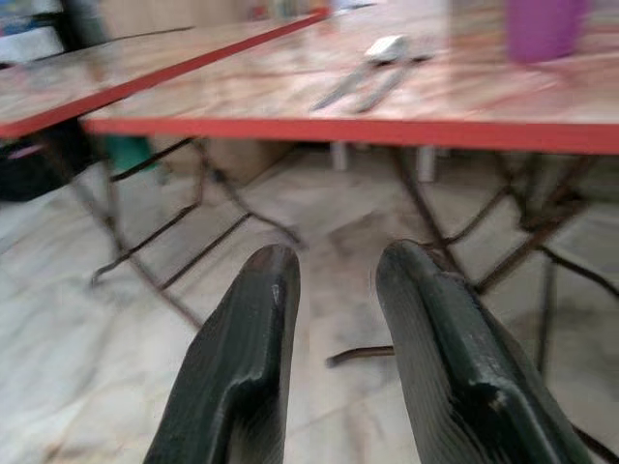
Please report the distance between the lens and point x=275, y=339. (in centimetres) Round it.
6 centimetres
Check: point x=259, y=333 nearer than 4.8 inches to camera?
Yes
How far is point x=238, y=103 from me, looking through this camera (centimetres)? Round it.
41 centimetres
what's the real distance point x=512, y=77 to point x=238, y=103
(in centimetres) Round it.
26 centimetres
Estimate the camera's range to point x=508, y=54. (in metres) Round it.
0.37 metres
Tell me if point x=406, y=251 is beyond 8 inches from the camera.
No
